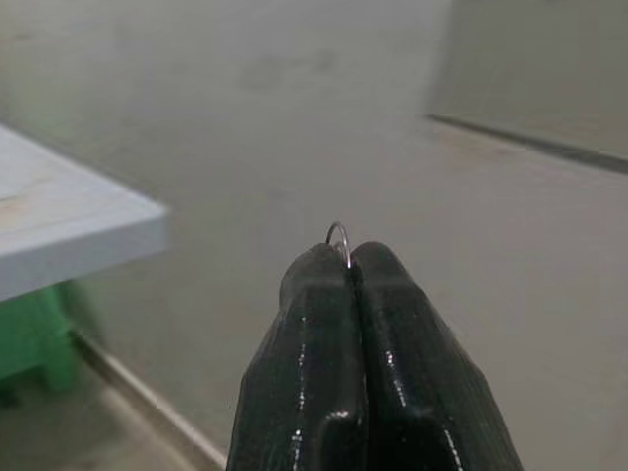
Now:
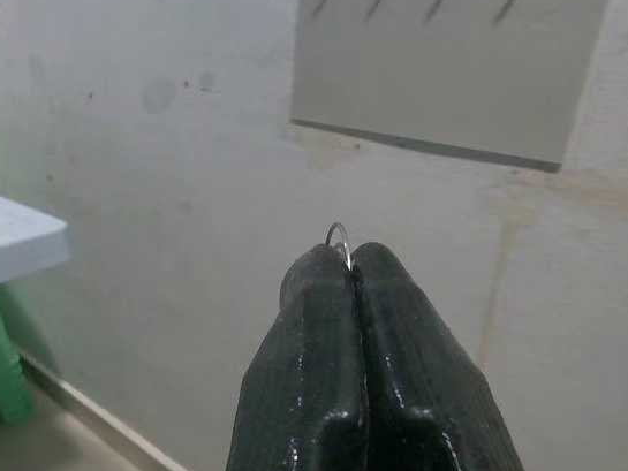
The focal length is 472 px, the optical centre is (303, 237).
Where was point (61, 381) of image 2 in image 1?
[108, 356]
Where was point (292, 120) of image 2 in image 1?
[429, 115]
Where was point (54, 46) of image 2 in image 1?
[144, 10]
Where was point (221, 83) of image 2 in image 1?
[342, 66]
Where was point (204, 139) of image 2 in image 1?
[310, 127]
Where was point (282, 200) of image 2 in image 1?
[398, 204]
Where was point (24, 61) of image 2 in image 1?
[109, 23]
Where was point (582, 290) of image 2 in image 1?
out of view
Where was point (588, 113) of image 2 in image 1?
out of view
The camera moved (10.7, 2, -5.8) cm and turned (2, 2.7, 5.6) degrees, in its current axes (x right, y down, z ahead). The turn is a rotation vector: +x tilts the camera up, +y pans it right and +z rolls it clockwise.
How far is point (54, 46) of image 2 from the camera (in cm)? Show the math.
Same point in image 1: (144, 10)
Lens distortion: small
Corrected for the turn = (144, 10) rotated by (-2, -2.7, -5.6) degrees = (101, 44)
Disparity in x = 101 − 54 = 47 px
Pixels from centre = 101 − 303 = -202 px
Depth = (focal length × move right − pixels from centre × move ahead) / disparity = (472 × 10.7 − (-202) × (-5.8)) / 47 = (5050.4 − 1171.6) / 47 = 3878.8 / 47 = 82.5 cm
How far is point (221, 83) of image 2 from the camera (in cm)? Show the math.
Same point in image 1: (342, 66)
Lens distortion: small
Corrected for the turn = (342, 66) rotated by (-2, -2.7, -5.6) degrees = (304, 83)
Disparity in x = 304 − 221 = 83 px
Pixels from centre = 304 − 303 = 1 px
Depth = (focal length × move right − pixels from centre × move ahead) / disparity = (472 × 10.7 − 1 × (-5.8)) / 83 = (5050.4 − (-5.8)) / 83 = 5056.2 / 83 = 60.9 cm
